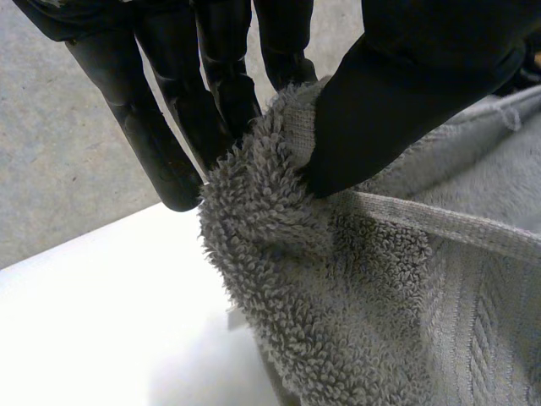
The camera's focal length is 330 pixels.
**Question:** please estimate depth for point [10, 165]
(in mm)
**Answer:** Roughly 538 mm.

**Question:** Does the gap between the lens and point [57, 179] exceed 1000 mm?
**Answer:** No.

**Question:** What's the depth to point [75, 370], in mm?
**Answer:** Roughly 326 mm.

**Question:** Out of point [87, 189] and point [111, 343], which is closer in?
**Answer:** Point [111, 343].

**Question:** Point [6, 229] — depth, in mm?
**Answer:** Roughly 555 mm.

